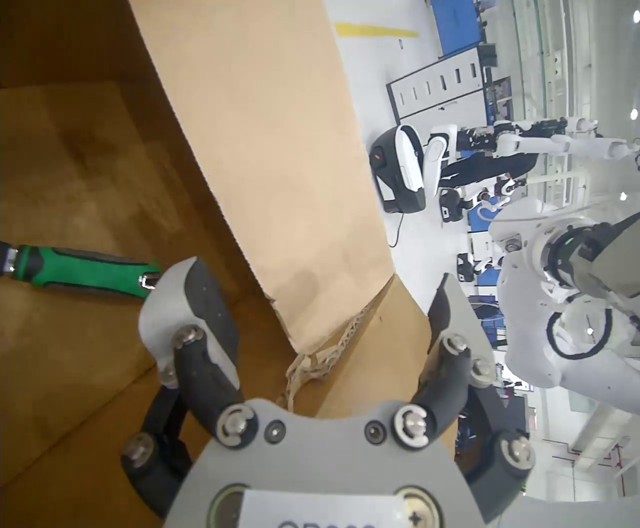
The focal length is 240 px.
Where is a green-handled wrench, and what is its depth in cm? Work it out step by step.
Location: (86, 273)
Edge pixels: (76, 286), (81, 250)
Size in the image = √((81 - 76)² + (286 - 250)²) = 36 px
Physical size ≈ 2.3 cm
Distance from the camera = focal length × physical size / size in the image = 240 × 2.3 / 36 = 15.3 cm
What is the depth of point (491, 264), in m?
5.75
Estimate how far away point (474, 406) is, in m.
0.08
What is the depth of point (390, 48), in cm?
260.9
